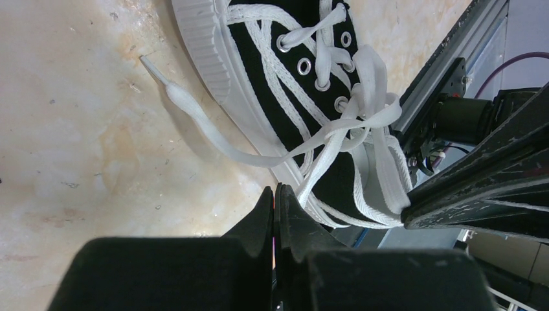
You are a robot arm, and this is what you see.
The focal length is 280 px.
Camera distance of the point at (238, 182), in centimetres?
Around 20.5 centimetres.
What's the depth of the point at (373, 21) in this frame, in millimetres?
Around 263 millimetres.
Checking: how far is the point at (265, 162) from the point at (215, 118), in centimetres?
Around 4.3 centimetres.
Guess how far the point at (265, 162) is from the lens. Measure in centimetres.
Around 17.4 centimetres.
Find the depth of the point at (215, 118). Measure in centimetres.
Around 17.9 centimetres.
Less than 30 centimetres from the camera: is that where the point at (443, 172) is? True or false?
True.
